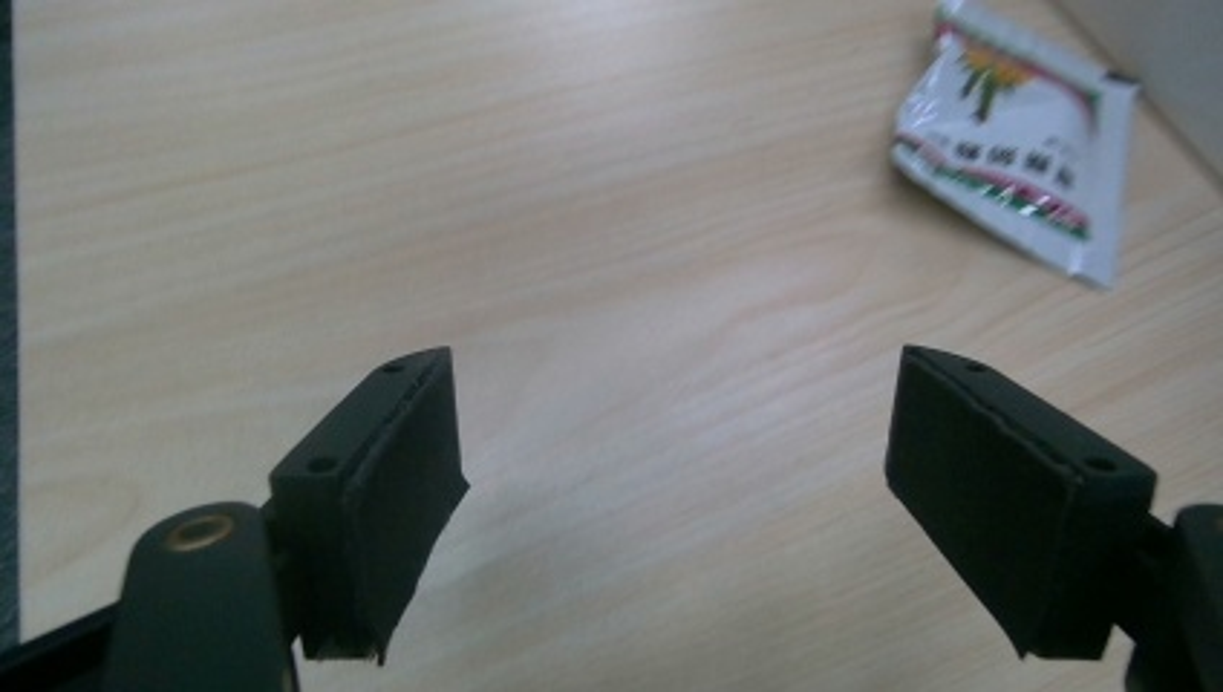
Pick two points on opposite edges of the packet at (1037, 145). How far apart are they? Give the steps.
Physical size ≈ 6.8 cm
Edge pixels: (917, 84), (1120, 188)
Apparent size = √((1120 − 917)² + (188 − 84)²) = 228 px
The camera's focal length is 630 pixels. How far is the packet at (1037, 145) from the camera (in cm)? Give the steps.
Depth = focal length × physical size ÷ apparent size = 630 × 6.8 ÷ 228 = 18.8 cm
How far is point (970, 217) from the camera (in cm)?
17.2
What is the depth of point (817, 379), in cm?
15.5
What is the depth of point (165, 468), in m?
0.135
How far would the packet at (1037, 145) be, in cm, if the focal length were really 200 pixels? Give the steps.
Depth = focal length × physical size ÷ apparent size = 200 × 6.8 ÷ 228 = 6.0 cm
